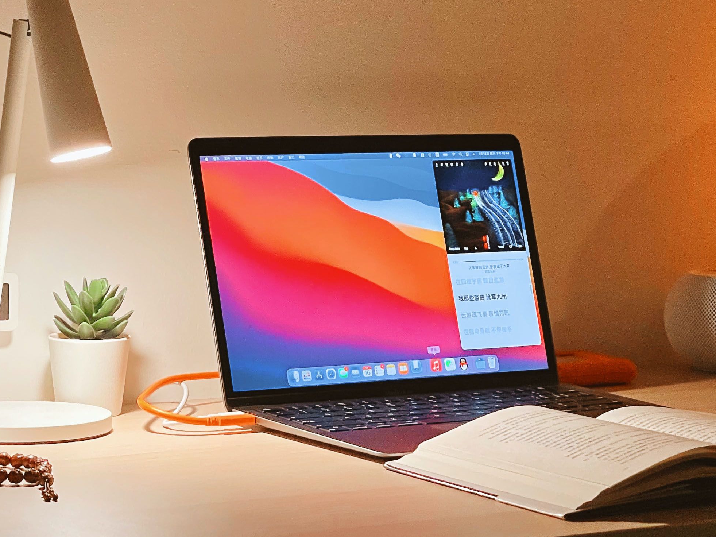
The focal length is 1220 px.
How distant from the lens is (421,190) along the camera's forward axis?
133 cm

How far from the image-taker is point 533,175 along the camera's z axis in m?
1.50

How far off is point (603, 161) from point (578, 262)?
0.13 metres

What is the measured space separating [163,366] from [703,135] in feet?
2.49

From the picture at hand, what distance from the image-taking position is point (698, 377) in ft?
4.69

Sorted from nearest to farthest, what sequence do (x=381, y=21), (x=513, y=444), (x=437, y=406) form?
1. (x=513, y=444)
2. (x=437, y=406)
3. (x=381, y=21)

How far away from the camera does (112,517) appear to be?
834 mm

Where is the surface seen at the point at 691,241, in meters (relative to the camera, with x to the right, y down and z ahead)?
(0.44, -0.04, 1.59)

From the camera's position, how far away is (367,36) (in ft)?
4.64

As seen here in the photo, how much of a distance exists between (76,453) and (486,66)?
0.70 meters

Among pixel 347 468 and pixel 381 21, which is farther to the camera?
pixel 381 21

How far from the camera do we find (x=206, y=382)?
1355 mm

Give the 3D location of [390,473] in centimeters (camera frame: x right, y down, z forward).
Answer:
(3, 16, 96)

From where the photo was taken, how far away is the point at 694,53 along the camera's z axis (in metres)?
1.57

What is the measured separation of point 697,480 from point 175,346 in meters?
0.67

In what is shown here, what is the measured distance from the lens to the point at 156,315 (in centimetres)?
135

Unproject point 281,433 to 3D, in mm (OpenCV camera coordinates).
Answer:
(-71, 154, 1142)

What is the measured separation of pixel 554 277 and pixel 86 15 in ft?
2.08

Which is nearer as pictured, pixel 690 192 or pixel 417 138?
pixel 417 138

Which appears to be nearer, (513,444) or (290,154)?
(513,444)

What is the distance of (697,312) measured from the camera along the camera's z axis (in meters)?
1.42

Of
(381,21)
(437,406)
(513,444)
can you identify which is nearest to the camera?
(513,444)

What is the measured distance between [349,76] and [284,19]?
0.10 metres
